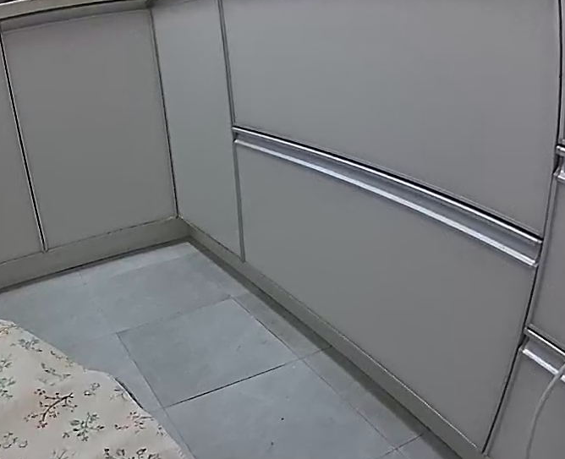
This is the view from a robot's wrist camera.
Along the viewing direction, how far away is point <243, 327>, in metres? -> 1.142 m.
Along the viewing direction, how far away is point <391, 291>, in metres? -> 0.810 m.
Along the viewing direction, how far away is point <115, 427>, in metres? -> 0.475 m.
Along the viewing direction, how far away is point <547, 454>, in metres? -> 0.569 m.
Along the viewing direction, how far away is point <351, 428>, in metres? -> 0.846 m.
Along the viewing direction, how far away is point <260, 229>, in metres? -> 1.140 m.
